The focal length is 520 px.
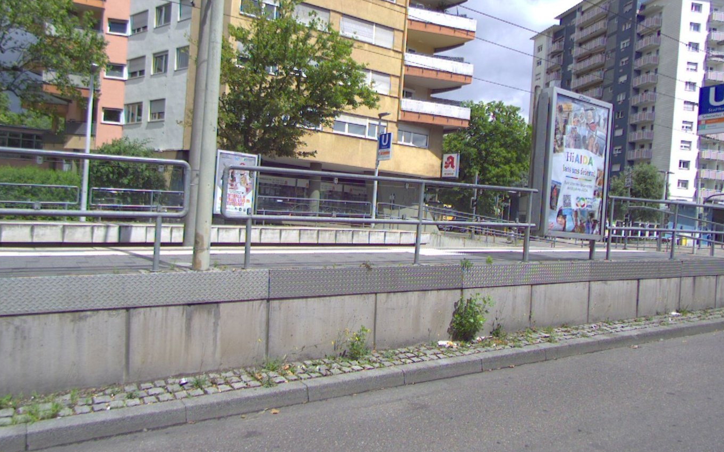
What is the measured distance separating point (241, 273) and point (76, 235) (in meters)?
8.84

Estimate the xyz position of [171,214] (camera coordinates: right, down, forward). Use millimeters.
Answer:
(-1582, -90, 4250)

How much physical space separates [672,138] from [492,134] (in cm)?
5041

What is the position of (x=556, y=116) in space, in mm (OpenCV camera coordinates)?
(2526, -1377, 6999)

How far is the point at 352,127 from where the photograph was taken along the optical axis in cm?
3188

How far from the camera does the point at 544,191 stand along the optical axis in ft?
22.7

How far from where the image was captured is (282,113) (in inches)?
1043

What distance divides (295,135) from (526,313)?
19076 millimetres

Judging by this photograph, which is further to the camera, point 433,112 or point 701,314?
point 433,112

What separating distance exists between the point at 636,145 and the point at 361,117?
217ft

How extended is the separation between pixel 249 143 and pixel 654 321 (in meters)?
20.3

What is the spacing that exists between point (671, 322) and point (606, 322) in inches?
45.5

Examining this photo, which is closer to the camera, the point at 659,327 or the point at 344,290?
the point at 344,290

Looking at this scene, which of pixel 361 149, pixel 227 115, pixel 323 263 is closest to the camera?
pixel 323 263

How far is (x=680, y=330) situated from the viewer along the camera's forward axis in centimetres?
764

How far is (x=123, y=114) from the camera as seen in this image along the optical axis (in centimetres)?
3251

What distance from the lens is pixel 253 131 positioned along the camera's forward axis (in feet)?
79.8

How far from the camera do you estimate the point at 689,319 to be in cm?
798

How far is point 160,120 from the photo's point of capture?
30.2m

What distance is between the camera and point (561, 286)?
7.11 m

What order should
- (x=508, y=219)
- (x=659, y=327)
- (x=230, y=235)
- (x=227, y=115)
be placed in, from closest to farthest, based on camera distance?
(x=508, y=219)
(x=659, y=327)
(x=230, y=235)
(x=227, y=115)

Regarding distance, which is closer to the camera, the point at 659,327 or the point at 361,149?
the point at 659,327

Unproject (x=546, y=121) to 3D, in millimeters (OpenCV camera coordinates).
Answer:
(2357, -1289, 6869)
